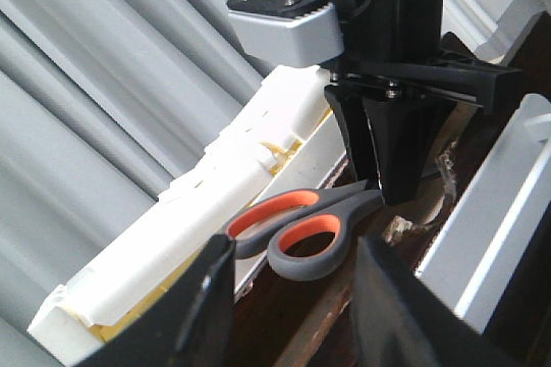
from the fingertips, is the scissors under 7.1 cm away
=> No
